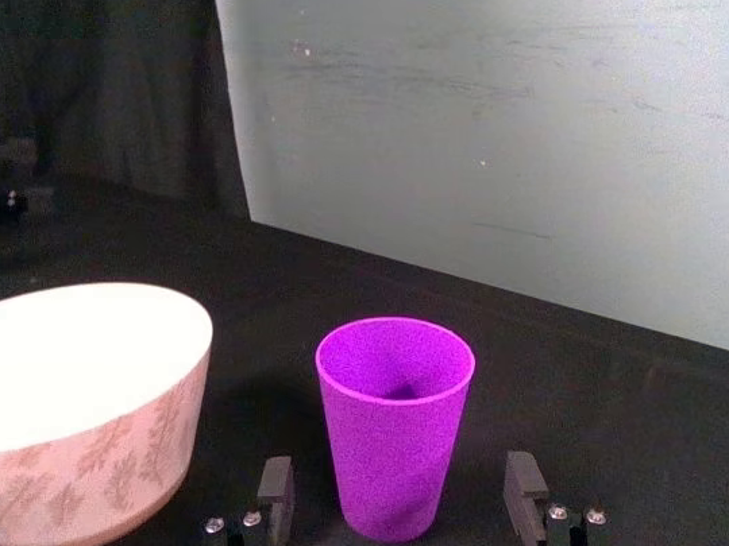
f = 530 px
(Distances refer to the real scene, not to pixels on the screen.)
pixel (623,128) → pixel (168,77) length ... 71.9 cm.
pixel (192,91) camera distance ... 90.8 cm.
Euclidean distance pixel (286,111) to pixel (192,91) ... 16.3 cm.
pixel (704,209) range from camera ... 61.8 cm.
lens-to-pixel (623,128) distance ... 63.9 cm.
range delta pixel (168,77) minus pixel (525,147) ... 19.4 cm.
